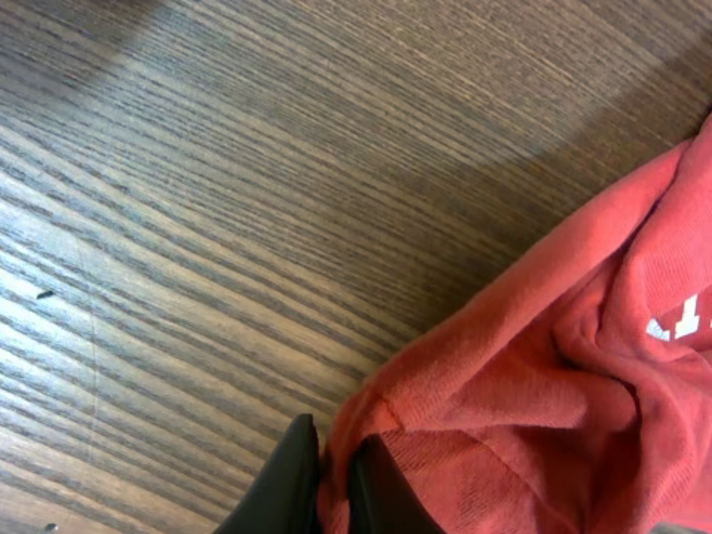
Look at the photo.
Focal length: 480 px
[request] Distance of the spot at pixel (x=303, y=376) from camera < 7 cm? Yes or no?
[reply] no
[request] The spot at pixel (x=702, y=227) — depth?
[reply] roughly 14.2 cm
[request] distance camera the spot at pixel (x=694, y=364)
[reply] roughly 15.2 cm
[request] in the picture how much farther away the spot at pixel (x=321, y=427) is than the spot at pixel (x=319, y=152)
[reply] roughly 2.3 cm
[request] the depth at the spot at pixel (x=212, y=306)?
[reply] roughly 13.9 cm
